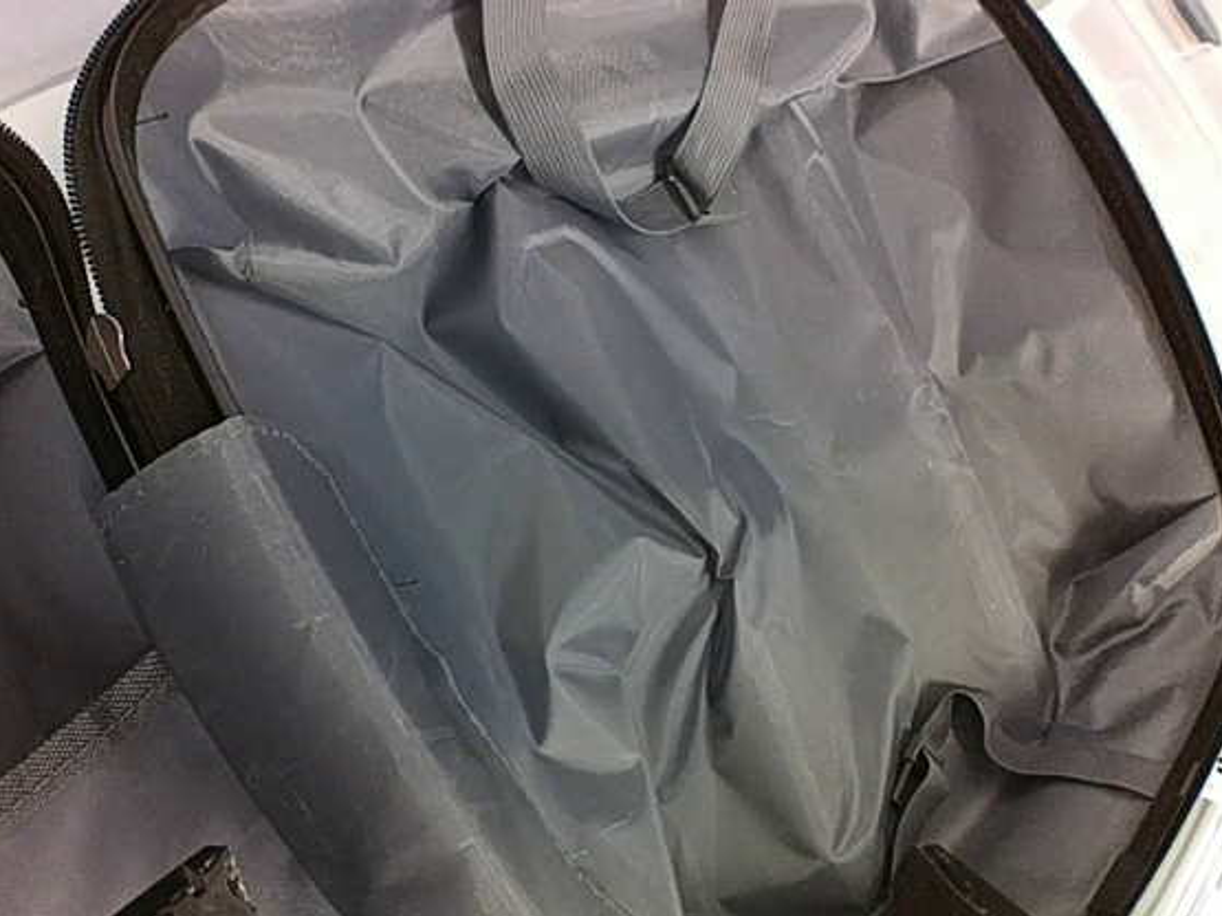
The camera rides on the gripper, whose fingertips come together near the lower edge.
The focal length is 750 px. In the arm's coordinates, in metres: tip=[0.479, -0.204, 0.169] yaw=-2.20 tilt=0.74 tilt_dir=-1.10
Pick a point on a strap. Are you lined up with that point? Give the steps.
Strap: at (560, 159)
Spot straight below the gripper: (491, 836)
Gap right in the picture ≈ 0.032 m
Gap up in the picture ≈ 0.193 m
Picture right, in the arm's axes = (cos(yaw), sin(yaw)) = (cos(-2.20), sin(-2.20)) = (-0.589, -0.808)
Picture up, in the arm's axes = (-sin(yaw), cos(yaw)) = (0.808, -0.589)
Move = gap right · picture right + gap up · picture up = 0.032 · (-0.589, -0.808) + 0.193 · (0.808, -0.589) = (0.137, -0.140) m
New position = tip + move = (0.479, -0.204) + (0.137, -0.140) = (0.616, -0.344) m
Distance to move = √(0.137² + (-0.140)²) = 0.196 m
Lined up (within 0.02 m)? 0.196 ≥ 0.02, so no
